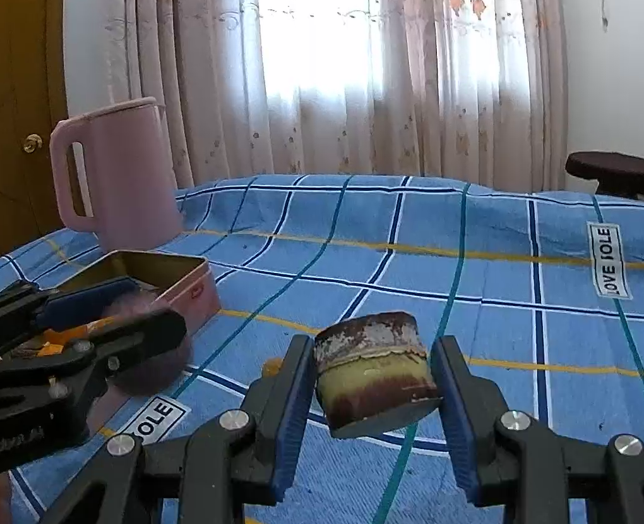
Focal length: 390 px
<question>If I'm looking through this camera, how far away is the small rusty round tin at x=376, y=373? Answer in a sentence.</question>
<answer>The depth of the small rusty round tin at x=376, y=373 is 9.5cm.</answer>
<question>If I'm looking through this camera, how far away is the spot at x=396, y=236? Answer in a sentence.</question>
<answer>The depth of the spot at x=396, y=236 is 42.0cm.</answer>
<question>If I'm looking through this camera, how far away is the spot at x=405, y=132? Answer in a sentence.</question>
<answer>The depth of the spot at x=405, y=132 is 141.3cm.</answer>
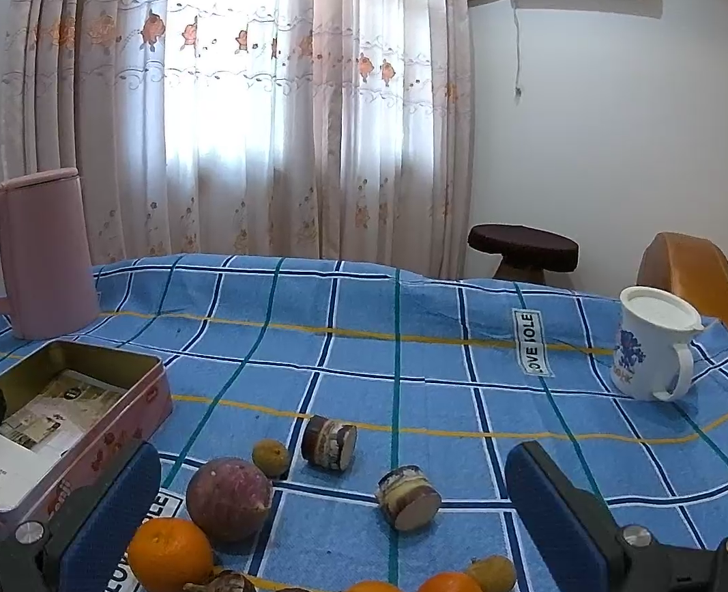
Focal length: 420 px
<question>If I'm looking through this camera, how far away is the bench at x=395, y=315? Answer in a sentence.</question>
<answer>The depth of the bench at x=395, y=315 is 48.2cm.</answer>
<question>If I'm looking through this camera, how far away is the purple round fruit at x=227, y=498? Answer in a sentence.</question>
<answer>The depth of the purple round fruit at x=227, y=498 is 19.6cm.</answer>
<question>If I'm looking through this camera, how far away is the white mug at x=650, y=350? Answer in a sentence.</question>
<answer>The depth of the white mug at x=650, y=350 is 34.4cm.</answer>
